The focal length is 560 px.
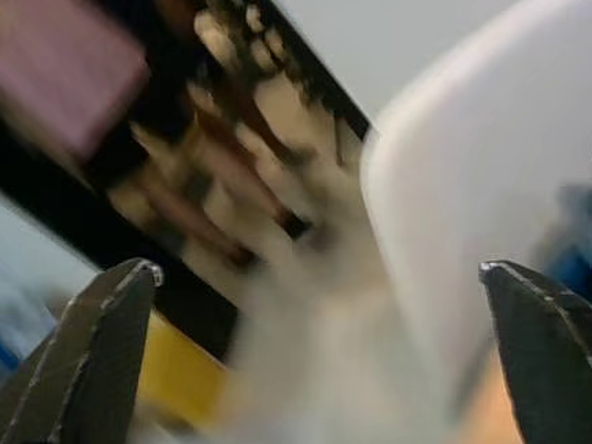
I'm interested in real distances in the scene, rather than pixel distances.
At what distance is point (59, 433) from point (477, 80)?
0.389 meters

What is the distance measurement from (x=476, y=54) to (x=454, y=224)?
0.126 m

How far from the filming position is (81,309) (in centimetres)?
8.5

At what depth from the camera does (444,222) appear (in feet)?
1.321

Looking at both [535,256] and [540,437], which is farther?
[535,256]

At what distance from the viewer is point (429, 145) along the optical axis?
0.402 m

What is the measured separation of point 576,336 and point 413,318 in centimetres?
32.9

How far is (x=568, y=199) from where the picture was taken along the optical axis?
0.397 metres

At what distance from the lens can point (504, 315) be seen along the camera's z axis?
0.106 m

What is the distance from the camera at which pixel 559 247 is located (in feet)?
1.321

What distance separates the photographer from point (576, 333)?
0.270ft

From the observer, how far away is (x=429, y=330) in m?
0.400

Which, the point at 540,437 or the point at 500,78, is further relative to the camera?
the point at 500,78

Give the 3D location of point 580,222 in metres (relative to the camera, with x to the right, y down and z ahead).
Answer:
(0.185, 0.000, 0.366)

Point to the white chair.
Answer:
[487,152]

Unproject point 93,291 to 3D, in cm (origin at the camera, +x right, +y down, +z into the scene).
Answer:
(-3.3, 1.1, 9.1)
